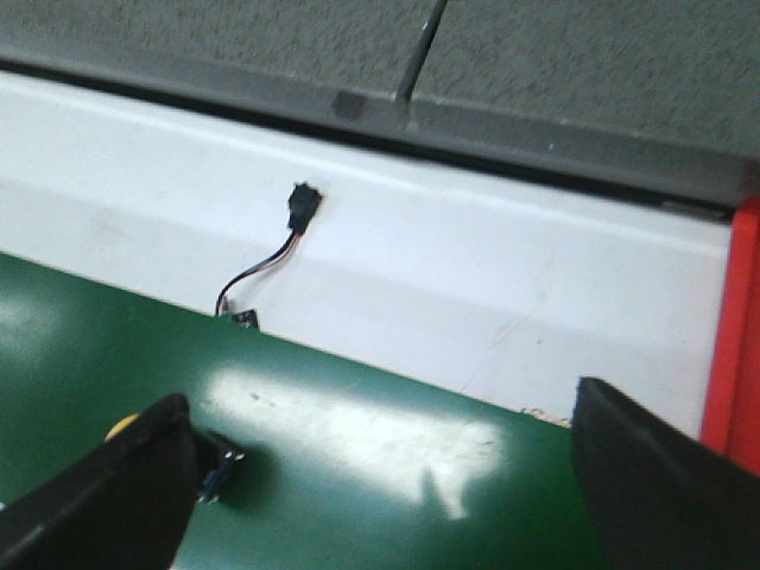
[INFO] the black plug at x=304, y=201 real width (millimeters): 22
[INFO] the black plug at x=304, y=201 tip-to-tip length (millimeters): 35
